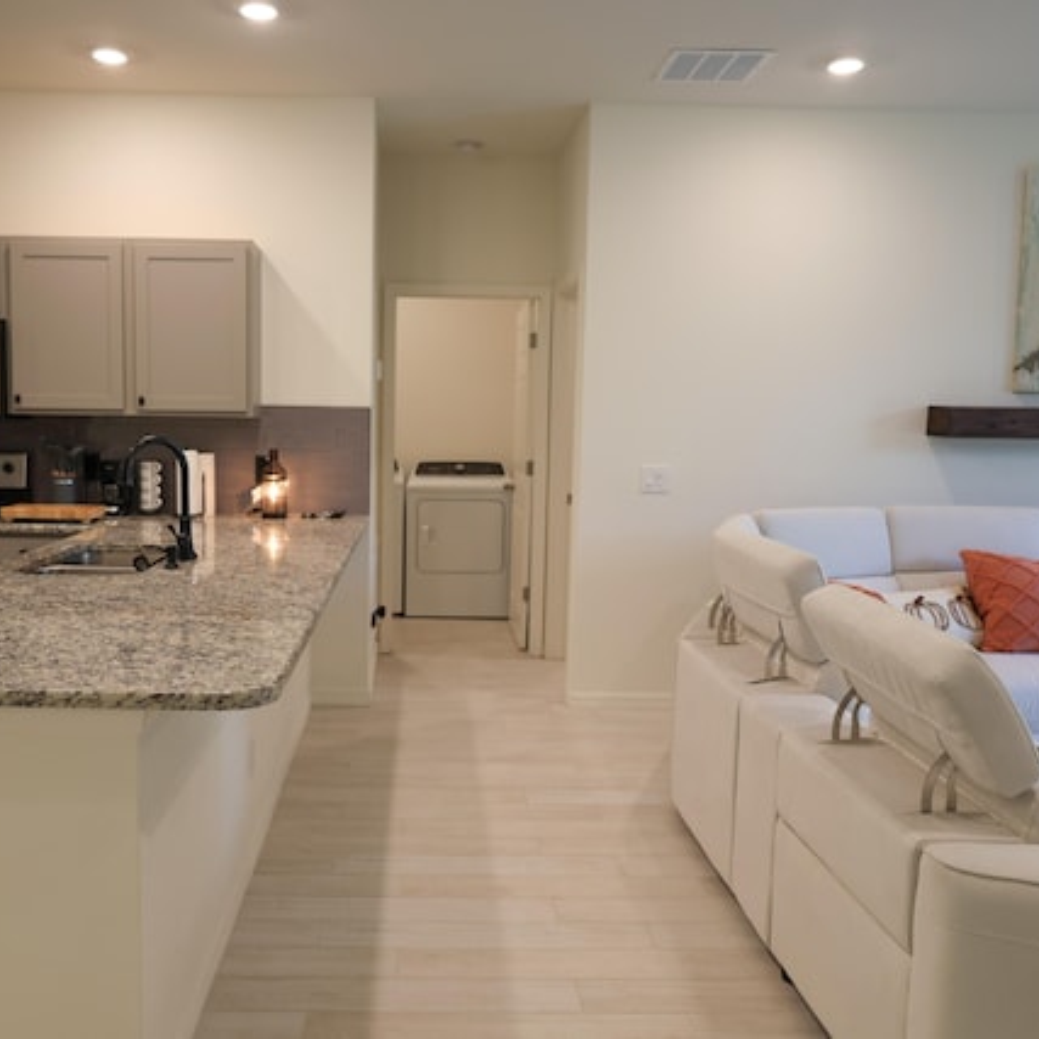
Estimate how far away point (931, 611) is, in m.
3.672
